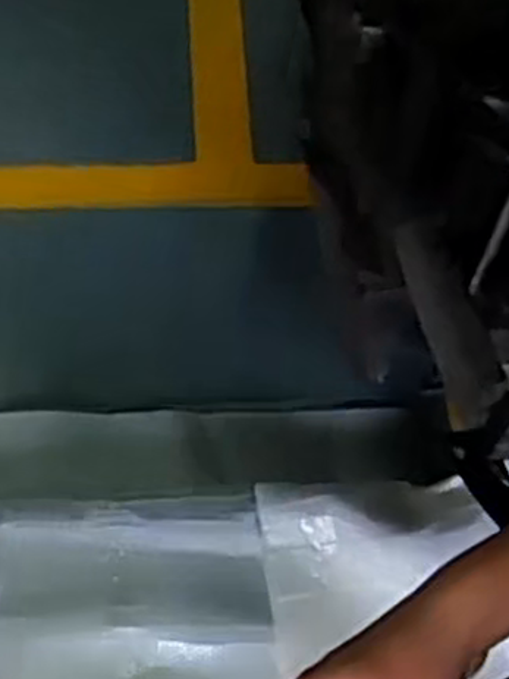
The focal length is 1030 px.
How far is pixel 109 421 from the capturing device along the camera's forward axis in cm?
169.5

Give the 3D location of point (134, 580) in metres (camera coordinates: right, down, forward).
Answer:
(-0.183, 0.369, 1.550)

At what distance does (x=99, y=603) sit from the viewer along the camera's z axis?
152.7cm

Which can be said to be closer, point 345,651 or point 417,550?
point 345,651

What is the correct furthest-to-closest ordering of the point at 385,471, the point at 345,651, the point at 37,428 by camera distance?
1. the point at 385,471
2. the point at 37,428
3. the point at 345,651

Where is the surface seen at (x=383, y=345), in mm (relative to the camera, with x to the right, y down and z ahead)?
(172, 9, 1408)

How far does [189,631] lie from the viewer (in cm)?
148.1

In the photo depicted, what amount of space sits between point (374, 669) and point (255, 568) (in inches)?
41.86

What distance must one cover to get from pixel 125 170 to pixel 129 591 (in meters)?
0.854

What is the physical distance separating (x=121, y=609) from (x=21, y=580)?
15.6 centimetres

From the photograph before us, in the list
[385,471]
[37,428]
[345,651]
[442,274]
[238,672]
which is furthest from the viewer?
[385,471]

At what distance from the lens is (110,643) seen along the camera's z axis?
57.79 inches

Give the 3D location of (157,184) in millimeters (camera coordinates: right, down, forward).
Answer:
(-188, -300, 2000)

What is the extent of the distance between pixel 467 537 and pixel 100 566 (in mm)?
552

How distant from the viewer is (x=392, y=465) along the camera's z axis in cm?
185.9

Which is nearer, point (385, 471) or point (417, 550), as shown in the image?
point (417, 550)

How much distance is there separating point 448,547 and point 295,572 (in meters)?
0.228

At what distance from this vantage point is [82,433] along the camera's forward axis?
67.48 inches

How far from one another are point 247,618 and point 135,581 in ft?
0.585

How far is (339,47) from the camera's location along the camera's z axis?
1.478m

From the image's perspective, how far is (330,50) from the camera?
58.33 inches

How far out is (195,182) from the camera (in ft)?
6.626

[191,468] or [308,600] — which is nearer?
[308,600]
